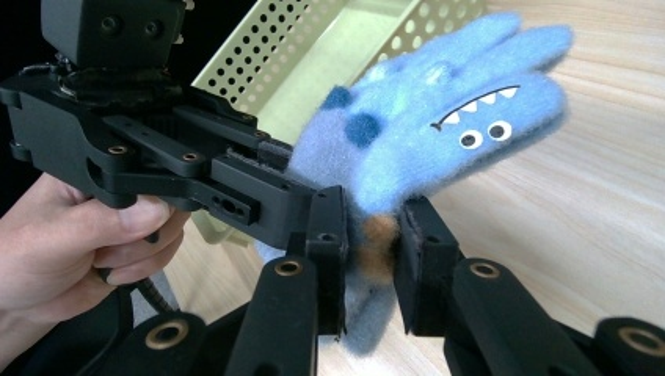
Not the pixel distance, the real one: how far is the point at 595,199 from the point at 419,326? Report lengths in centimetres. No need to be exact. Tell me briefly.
About 18 cm, straight-line.
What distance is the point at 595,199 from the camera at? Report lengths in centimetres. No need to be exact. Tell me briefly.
Approximately 20 cm.
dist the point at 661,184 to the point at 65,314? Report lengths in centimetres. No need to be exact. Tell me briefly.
Somewhere around 32 cm.
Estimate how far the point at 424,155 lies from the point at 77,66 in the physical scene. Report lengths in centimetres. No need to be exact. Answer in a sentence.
I get 15 cm.
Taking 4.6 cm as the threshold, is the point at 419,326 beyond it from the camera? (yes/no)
Yes.
